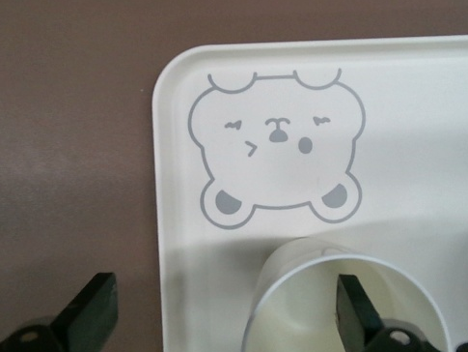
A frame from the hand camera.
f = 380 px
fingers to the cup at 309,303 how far Approximately 2.9 inches.
